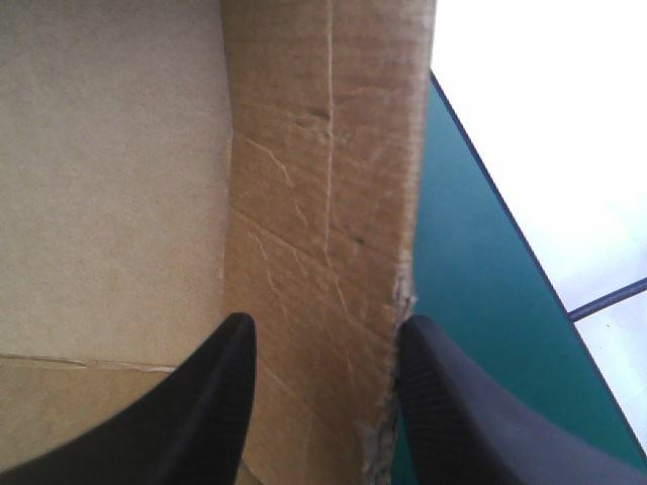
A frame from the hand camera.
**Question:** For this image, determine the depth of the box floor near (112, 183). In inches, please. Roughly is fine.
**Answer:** ~9 in

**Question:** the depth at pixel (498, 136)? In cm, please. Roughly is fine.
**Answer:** ~24 cm

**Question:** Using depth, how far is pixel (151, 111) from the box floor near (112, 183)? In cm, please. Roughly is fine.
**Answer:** ~4 cm

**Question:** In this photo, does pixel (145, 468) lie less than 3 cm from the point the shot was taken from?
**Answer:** No

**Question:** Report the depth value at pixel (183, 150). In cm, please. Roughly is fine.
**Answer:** ~23 cm

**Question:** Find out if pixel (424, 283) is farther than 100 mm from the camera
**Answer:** Yes

